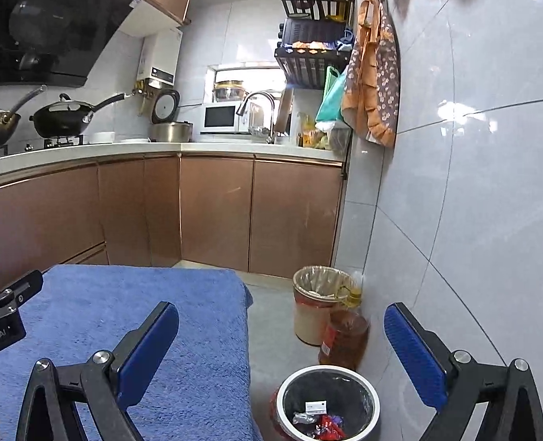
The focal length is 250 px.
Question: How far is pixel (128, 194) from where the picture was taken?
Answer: 957 mm

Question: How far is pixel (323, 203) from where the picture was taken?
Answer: 1220 mm

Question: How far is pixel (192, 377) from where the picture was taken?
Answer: 295 mm

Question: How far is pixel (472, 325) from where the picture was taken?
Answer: 241 mm

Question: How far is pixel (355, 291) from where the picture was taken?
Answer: 781 mm

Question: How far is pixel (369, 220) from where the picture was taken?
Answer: 1019 mm

